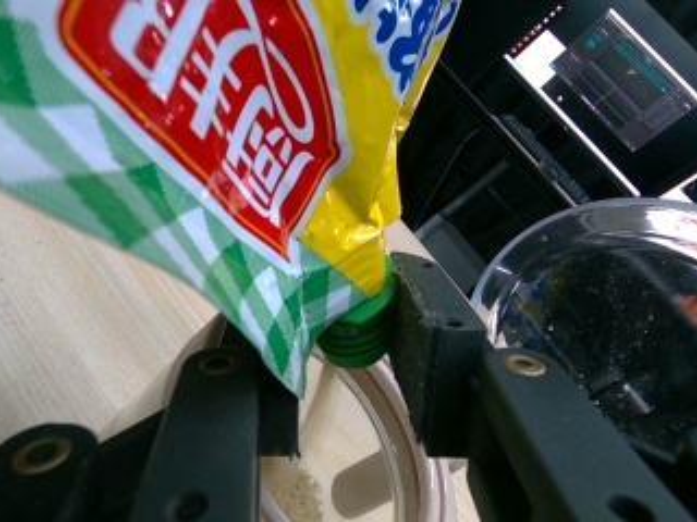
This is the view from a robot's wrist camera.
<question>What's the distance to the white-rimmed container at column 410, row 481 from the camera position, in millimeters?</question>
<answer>112 millimeters, roughly.</answer>
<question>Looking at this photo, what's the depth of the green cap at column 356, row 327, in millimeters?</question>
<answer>About 91 millimeters from the camera.</answer>
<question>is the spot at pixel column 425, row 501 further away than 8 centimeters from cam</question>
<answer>yes</answer>
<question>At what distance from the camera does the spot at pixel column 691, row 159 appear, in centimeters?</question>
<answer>Approximately 157.7 centimeters.</answer>
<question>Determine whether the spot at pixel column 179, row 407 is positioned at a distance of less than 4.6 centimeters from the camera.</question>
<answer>no</answer>
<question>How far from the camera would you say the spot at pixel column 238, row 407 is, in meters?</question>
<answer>Estimated at 0.061 meters.</answer>
